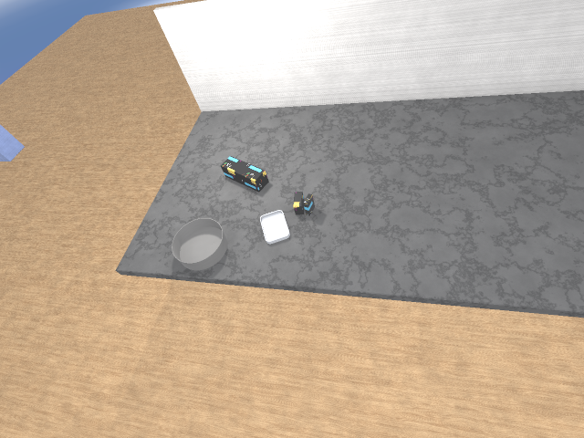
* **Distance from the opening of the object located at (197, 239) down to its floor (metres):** 0.040
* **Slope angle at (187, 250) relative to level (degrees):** 0
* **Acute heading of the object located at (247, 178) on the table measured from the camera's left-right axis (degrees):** 36
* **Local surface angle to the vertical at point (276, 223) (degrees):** 90
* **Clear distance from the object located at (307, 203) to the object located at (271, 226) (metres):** 0.059
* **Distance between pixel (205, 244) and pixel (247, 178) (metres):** 0.226
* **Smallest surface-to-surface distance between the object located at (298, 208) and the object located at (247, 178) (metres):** 0.121
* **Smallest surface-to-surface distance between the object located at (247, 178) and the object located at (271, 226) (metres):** 0.100
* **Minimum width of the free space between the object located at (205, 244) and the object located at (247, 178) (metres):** 0.161
